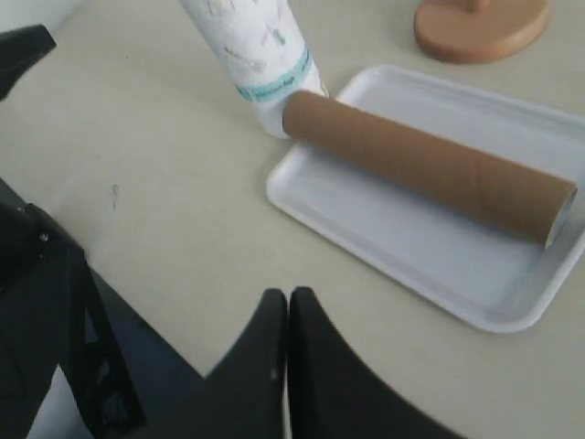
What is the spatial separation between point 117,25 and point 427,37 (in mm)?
557

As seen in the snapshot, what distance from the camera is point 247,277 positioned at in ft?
1.375

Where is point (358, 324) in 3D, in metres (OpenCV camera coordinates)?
(0.053, 0.097, 0.357)

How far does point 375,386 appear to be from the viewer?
74 millimetres

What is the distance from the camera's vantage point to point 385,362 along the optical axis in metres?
0.335

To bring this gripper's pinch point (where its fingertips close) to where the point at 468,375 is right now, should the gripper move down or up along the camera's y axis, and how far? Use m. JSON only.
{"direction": "down", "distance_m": 0.088}

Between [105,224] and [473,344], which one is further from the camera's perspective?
[105,224]

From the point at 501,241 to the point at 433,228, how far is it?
51mm

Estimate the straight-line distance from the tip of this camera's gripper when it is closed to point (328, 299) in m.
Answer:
0.264

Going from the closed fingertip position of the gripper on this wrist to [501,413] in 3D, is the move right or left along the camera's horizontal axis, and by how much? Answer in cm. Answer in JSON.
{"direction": "right", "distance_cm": 13.7}

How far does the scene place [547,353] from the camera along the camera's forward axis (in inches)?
11.90

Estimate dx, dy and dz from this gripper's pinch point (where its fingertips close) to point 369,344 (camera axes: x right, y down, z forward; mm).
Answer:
(61, 78, 226)

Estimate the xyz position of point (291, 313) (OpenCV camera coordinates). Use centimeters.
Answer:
(0.0, 2.5, 10.2)

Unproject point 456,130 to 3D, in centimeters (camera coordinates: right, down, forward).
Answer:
(15.4, -6.6, 42.1)

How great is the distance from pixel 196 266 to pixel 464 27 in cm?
36.1

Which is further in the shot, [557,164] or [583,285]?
[557,164]

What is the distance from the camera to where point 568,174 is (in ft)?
1.182

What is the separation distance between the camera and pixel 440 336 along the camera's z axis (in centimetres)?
33.1

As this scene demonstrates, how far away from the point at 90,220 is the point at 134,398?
0.748 feet

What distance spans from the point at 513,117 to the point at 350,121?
144mm

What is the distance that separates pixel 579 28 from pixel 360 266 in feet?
1.024

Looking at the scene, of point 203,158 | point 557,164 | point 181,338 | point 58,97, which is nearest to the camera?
point 557,164

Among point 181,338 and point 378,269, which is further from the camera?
point 181,338

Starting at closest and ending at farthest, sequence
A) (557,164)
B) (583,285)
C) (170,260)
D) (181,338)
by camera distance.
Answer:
(583,285)
(557,164)
(181,338)
(170,260)

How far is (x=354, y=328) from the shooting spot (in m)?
0.357

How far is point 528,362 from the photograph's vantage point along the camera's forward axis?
0.996 feet

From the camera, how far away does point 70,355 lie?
0.417m
